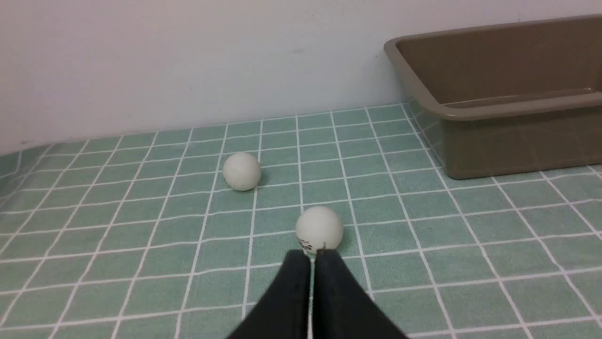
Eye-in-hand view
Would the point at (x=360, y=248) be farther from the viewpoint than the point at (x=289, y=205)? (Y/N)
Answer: N
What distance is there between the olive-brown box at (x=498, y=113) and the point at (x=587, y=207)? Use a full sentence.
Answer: Between the olive-brown box at (x=498, y=113) and the point at (x=587, y=207), the distance is 12.1 cm.
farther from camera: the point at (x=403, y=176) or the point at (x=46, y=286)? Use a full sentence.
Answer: Between the point at (x=403, y=176) and the point at (x=46, y=286), the object deeper in the scene is the point at (x=403, y=176).
